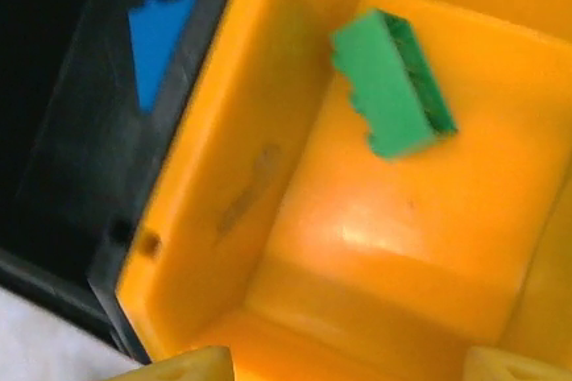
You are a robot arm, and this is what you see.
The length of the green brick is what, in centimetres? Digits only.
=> 5.2
